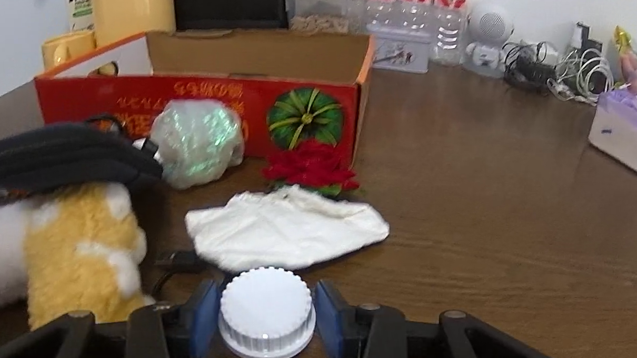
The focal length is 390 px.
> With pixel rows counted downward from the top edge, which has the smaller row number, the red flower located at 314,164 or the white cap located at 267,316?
The red flower
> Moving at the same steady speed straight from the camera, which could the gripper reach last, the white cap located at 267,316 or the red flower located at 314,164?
The red flower
